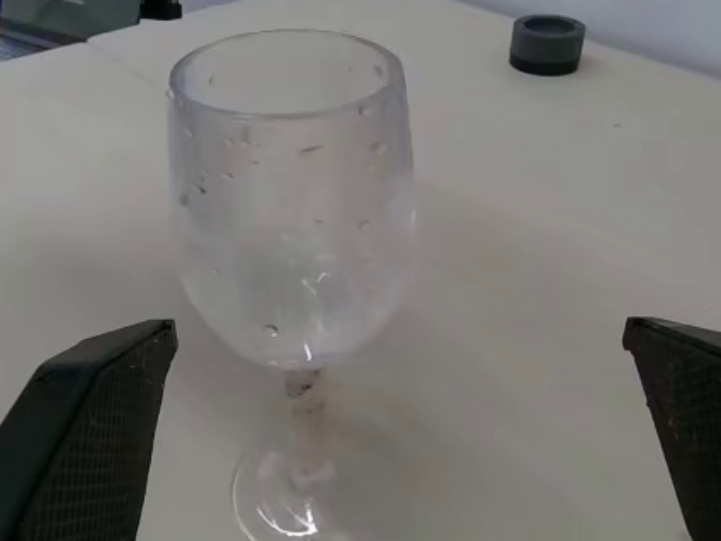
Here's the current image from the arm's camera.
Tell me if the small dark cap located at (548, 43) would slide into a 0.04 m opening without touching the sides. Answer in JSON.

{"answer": false}

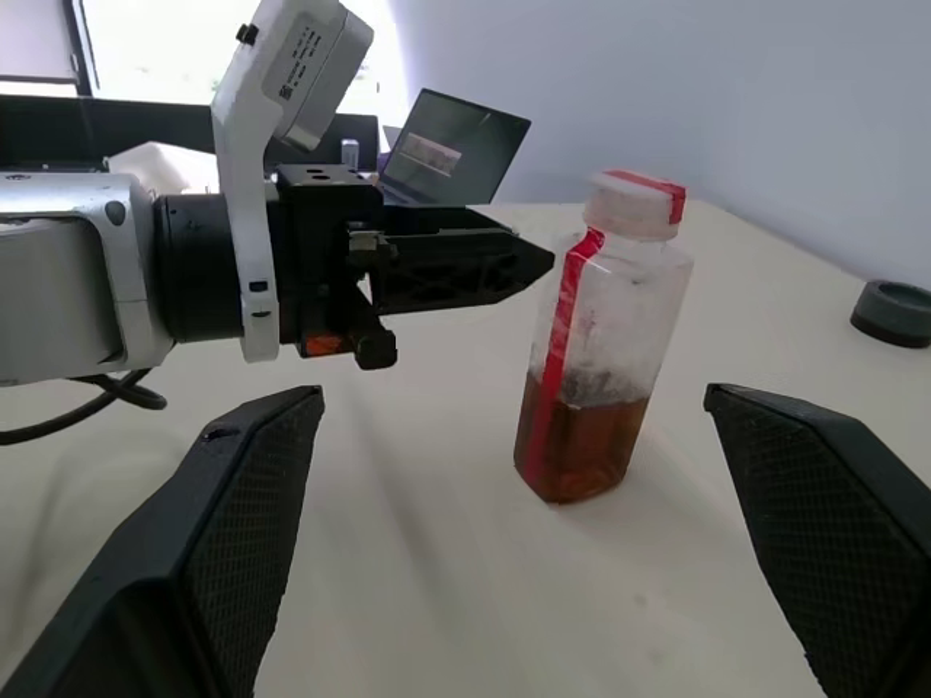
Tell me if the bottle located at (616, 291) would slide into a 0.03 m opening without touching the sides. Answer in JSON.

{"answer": false}

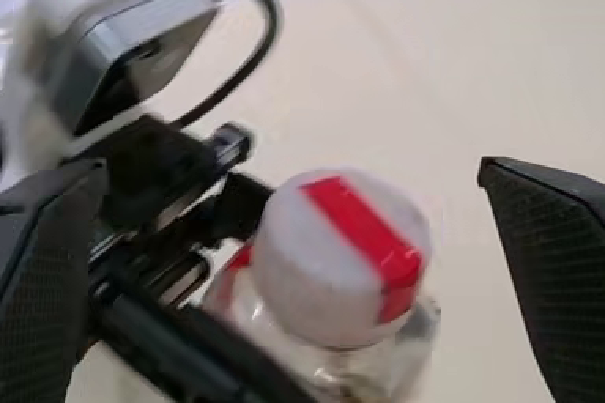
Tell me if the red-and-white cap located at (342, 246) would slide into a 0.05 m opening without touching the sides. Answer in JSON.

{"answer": true}

